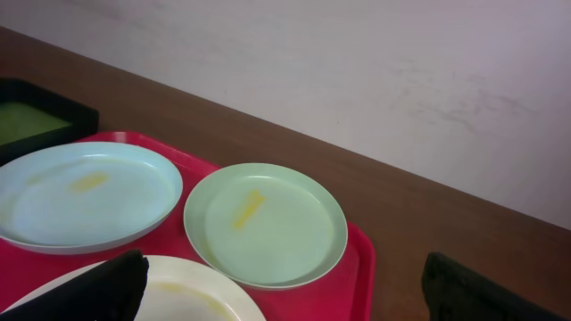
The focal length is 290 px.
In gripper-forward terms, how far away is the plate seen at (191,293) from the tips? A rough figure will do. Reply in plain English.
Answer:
Close to 110 millimetres.
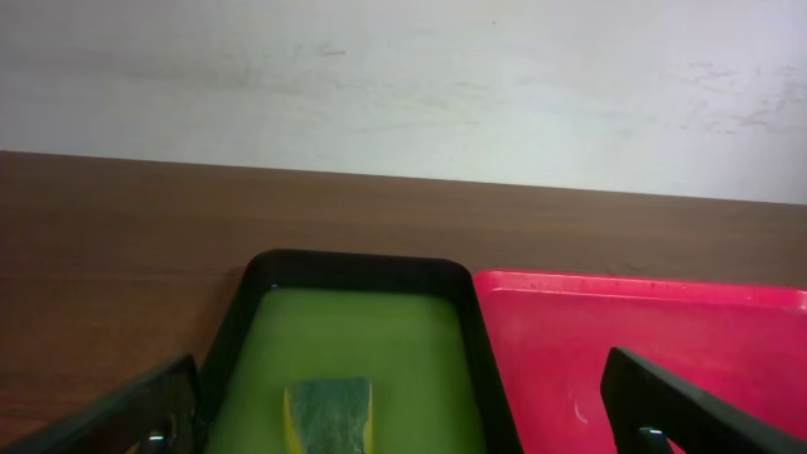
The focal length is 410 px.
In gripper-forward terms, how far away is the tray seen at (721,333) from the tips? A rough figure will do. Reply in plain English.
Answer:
Close to 232 millimetres.
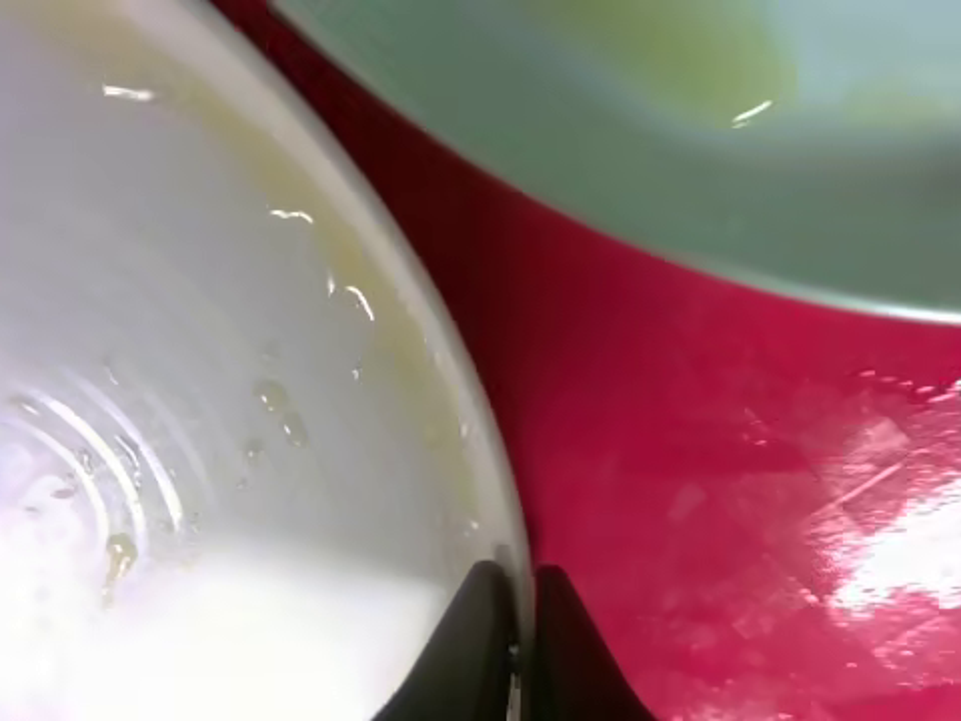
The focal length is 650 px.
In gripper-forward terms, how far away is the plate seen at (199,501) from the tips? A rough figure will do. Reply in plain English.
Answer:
Close to 11 millimetres.
